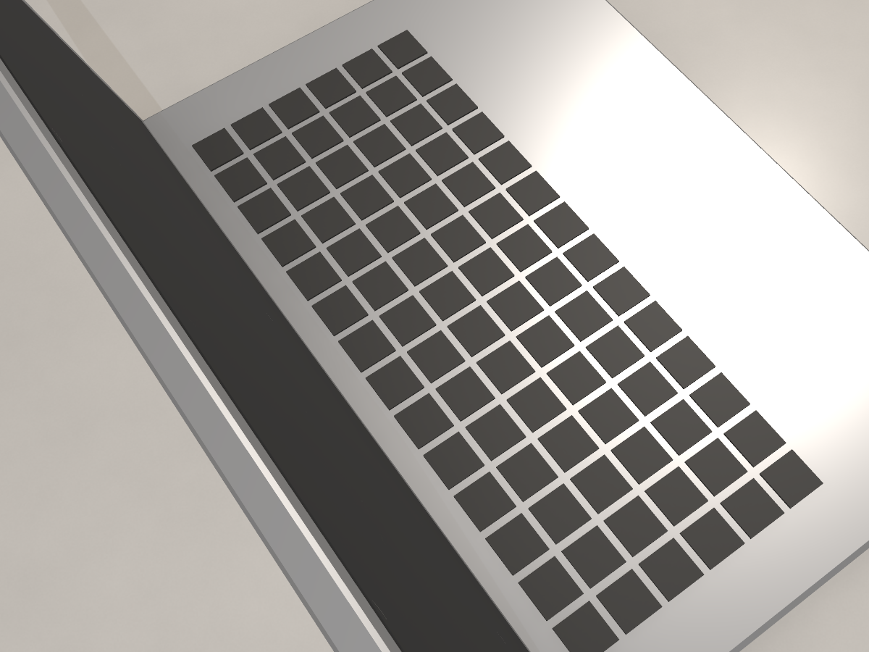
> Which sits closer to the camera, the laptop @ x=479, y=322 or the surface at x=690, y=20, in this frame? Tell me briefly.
The laptop @ x=479, y=322 is closest.
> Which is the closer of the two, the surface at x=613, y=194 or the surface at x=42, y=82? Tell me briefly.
That's the surface at x=42, y=82.
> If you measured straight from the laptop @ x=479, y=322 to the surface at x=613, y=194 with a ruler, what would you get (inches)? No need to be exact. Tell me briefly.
~3 inches
